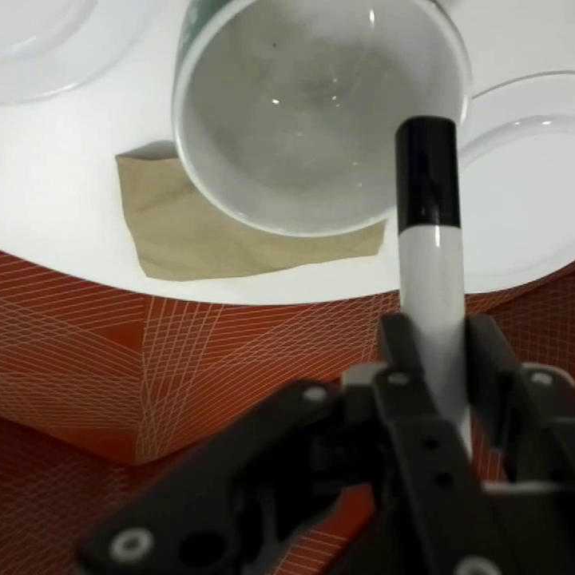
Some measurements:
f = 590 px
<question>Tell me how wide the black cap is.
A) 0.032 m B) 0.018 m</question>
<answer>B)</answer>
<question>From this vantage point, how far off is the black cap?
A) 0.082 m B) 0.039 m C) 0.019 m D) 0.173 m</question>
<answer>D)</answer>
